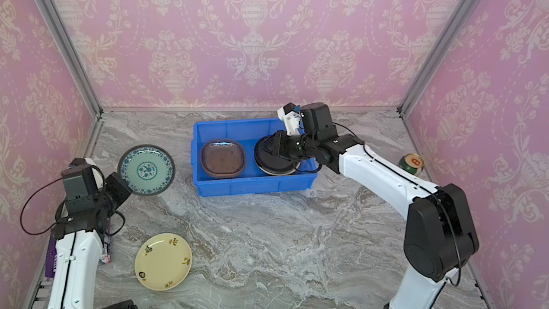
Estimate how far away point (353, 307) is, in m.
0.802
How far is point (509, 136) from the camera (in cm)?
80.4
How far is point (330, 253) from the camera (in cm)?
88.4
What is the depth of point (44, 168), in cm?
95.1
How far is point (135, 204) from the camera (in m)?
0.984
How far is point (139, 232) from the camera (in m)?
0.927
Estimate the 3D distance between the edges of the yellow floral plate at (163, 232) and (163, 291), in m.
0.153
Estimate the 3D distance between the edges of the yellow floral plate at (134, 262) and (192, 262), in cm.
15.4
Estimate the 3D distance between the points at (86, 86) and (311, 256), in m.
0.950
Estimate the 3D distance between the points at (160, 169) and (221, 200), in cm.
22.2
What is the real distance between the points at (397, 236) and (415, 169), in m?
0.198
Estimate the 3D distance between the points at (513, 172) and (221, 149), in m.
0.792
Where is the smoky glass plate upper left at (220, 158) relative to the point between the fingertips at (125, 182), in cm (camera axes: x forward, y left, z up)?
21.5, -24.1, 5.1
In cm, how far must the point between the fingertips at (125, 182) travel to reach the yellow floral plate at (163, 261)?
23.6
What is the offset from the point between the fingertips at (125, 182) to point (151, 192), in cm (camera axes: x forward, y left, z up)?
0.6, -6.5, -2.7
